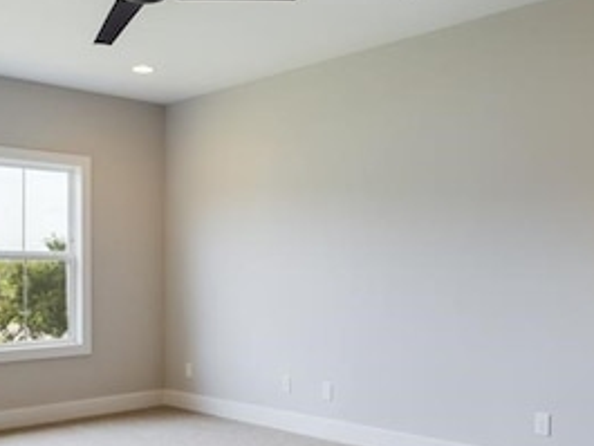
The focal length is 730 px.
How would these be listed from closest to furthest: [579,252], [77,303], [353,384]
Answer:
[579,252], [353,384], [77,303]

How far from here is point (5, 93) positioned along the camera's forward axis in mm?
5665

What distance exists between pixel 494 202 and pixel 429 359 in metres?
1.08

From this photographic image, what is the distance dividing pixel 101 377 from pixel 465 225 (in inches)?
132

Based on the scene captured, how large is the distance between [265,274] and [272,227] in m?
0.38

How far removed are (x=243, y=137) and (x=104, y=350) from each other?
216 cm

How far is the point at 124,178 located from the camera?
20.9 feet

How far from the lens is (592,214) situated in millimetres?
4069

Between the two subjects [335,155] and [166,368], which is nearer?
[335,155]

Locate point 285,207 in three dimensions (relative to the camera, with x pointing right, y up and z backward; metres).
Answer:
(-0.10, 0.11, -5.64)

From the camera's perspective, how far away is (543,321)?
4211mm

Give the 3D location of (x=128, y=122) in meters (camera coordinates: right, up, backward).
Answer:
(-1.50, 0.88, -6.44)

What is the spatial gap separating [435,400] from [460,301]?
661 mm

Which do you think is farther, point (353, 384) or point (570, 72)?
point (353, 384)

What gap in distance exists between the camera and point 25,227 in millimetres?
5821

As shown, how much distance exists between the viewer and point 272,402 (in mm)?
5642

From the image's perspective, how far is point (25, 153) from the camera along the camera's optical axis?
5.71 m

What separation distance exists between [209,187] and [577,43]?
3.16 metres

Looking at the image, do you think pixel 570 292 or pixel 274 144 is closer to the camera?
pixel 570 292

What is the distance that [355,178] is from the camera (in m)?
5.20

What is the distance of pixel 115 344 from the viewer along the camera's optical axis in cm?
618

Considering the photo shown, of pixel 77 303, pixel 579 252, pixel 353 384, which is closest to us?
pixel 579 252

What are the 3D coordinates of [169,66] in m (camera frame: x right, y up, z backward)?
(-0.96, 1.15, -5.43)
